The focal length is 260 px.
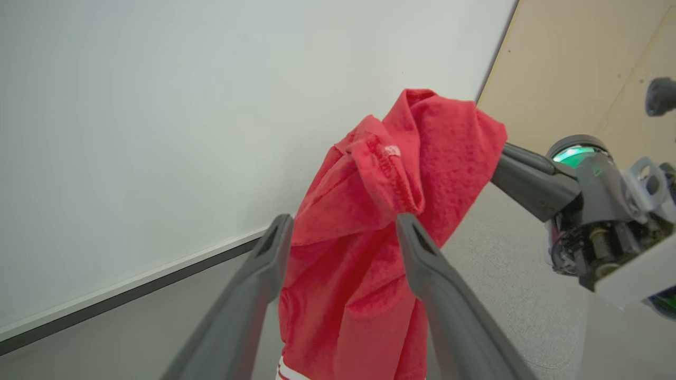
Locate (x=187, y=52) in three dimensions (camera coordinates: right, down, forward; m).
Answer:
(-0.280, -0.279, 0.471)

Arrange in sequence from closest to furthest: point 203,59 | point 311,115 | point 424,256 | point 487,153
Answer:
point 424,256 → point 487,153 → point 203,59 → point 311,115

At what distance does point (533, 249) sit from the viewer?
474 mm

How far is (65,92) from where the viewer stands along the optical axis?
0.38m

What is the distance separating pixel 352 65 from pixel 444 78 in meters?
0.63

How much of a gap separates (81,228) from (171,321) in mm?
290

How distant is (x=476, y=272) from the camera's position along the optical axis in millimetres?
424

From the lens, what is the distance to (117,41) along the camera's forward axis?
0.40 meters

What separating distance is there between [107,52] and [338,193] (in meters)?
0.51

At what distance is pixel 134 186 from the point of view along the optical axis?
0.51m

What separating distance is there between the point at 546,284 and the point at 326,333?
1.420ft

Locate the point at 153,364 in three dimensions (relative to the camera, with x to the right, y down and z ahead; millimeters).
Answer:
(-390, 345, 528)

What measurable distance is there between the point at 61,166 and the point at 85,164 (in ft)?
0.11

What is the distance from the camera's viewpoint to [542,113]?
114.6cm

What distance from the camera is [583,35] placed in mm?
1005

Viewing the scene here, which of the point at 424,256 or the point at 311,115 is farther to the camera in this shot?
the point at 311,115

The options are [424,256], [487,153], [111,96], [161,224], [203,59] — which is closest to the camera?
[424,256]

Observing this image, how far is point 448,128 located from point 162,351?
0.71m

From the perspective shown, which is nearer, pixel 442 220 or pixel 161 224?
pixel 442 220

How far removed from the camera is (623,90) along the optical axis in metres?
0.84

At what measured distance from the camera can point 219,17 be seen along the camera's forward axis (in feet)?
1.57

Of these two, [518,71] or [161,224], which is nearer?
[161,224]

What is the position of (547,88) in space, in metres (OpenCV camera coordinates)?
(0.920, -0.498, 1.099)
